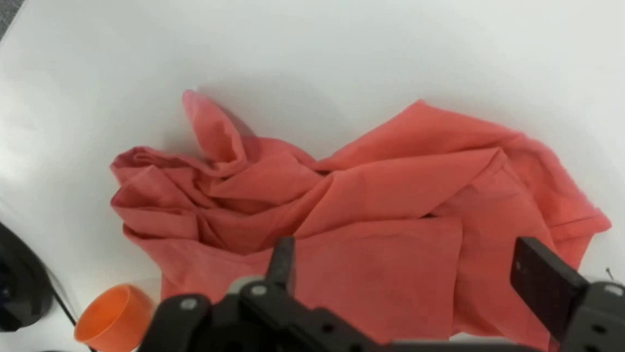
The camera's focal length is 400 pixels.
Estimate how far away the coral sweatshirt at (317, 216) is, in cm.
26.8
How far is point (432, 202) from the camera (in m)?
0.263
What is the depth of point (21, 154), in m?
0.327
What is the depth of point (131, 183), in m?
0.266
